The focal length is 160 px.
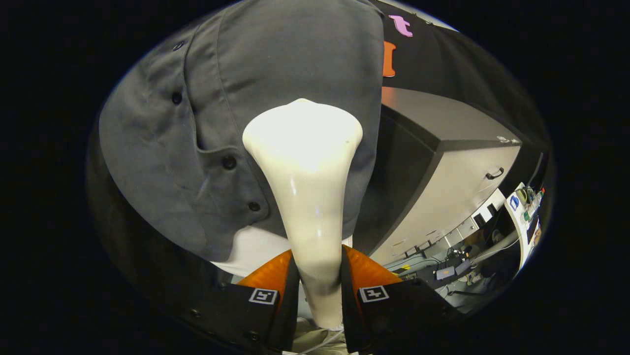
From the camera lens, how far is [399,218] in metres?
0.239

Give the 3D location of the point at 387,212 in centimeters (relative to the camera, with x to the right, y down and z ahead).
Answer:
(12.5, 6.8, 26.8)

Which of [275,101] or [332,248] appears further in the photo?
[275,101]

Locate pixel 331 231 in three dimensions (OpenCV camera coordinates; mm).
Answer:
(9, 45, 115)

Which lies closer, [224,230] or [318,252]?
[318,252]

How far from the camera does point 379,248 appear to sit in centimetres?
37.5

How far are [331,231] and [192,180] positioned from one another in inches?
7.23

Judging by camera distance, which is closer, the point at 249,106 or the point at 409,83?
the point at 249,106

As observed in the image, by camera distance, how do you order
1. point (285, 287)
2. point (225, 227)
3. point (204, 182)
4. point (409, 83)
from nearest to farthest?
point (285, 287), point (204, 182), point (225, 227), point (409, 83)

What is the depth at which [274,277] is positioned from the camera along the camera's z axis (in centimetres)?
8.5

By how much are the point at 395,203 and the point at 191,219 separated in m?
0.331

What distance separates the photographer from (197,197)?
0.167 metres

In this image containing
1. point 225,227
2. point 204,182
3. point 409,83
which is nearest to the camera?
point 204,182

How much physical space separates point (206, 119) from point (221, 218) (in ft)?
0.527

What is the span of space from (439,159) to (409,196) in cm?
7.8

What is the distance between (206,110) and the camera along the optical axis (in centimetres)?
12.3

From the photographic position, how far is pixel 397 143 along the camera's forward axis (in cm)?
18.4

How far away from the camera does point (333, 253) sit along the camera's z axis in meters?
0.111

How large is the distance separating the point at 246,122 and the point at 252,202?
11.8 centimetres

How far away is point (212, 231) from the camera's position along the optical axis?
0.202 m

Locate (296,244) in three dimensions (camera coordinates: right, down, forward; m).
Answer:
(-0.018, 0.058, 0.114)

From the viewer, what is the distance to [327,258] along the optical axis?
0.107 m

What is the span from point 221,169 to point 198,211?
9.4 cm
